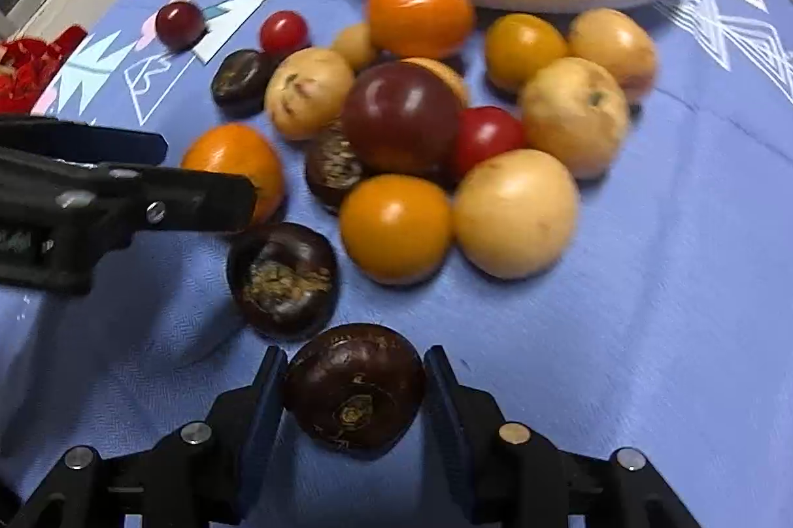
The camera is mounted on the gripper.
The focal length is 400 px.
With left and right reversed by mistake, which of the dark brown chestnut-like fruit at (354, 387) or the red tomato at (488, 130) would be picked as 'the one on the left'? the red tomato
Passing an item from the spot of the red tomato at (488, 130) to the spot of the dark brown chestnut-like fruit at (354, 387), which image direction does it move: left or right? left
